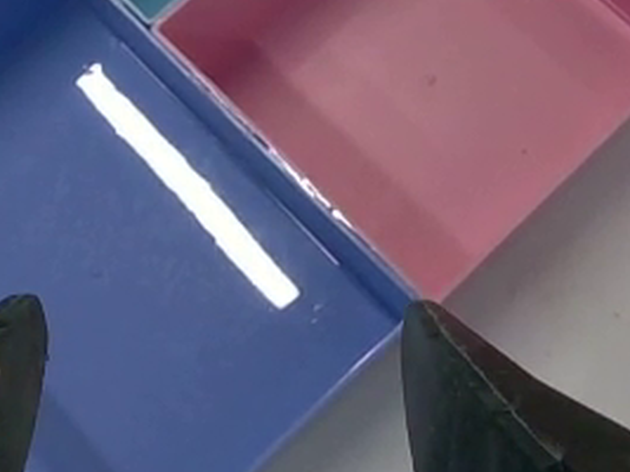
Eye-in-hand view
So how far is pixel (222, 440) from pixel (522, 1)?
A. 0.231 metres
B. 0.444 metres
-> A.
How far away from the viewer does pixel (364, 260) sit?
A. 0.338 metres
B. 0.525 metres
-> A.
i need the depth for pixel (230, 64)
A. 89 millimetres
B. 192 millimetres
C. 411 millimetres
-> C.
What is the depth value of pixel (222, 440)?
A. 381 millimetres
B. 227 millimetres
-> A.
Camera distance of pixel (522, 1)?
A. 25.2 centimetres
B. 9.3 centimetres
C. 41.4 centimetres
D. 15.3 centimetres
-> C.
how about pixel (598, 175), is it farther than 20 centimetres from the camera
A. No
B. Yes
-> B.
